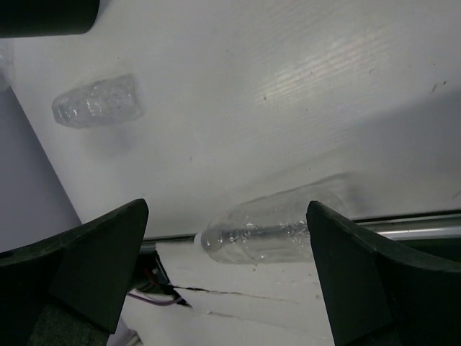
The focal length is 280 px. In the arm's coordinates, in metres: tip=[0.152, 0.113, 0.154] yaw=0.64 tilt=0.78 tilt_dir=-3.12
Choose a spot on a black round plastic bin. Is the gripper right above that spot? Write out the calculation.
Black round plastic bin: at (24, 18)
Spot straight below the gripper: (332, 137)
Offset right in the picture ≈ -0.347 m
Offset up in the picture ≈ 0.101 m
Picture right, in the arm's axes = (cos(yaw), sin(yaw)) = (cos(0.64), sin(0.64)) = (0.802, 0.597)
Picture up, in the arm's axes = (-sin(yaw), cos(yaw)) = (-0.597, 0.802)
Move = offset right × picture right + offset up × picture up = -0.347 × (0.802, 0.597) + 0.101 × (-0.597, 0.802) = (-0.339, -0.126) m
Target = tip + move = (0.152, 0.113) + (-0.339, -0.126) = (-0.187, -0.013) m
Distance to move = √((-0.339)² + (-0.126)²) = 0.362 m
Lined up (within 0.02 m)? 0.362 ≥ 0.02, so no
